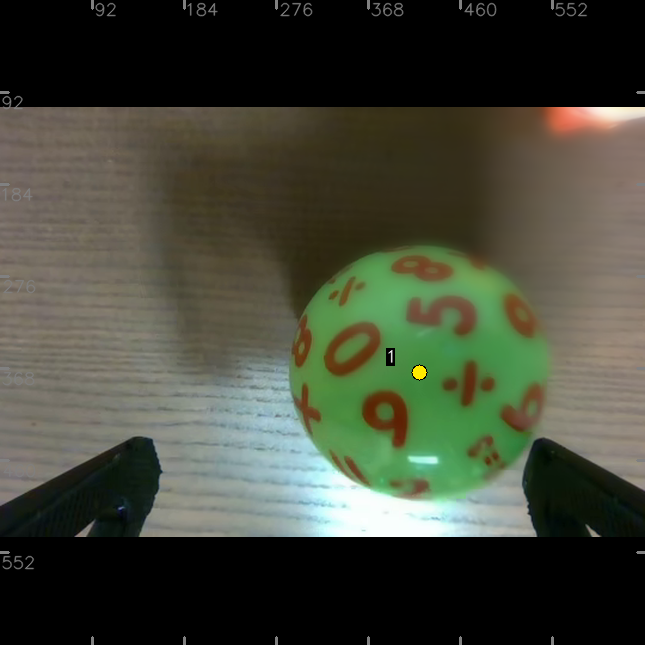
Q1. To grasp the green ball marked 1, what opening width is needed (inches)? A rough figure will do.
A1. 2 in.

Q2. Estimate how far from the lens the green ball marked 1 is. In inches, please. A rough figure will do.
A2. 3 in.

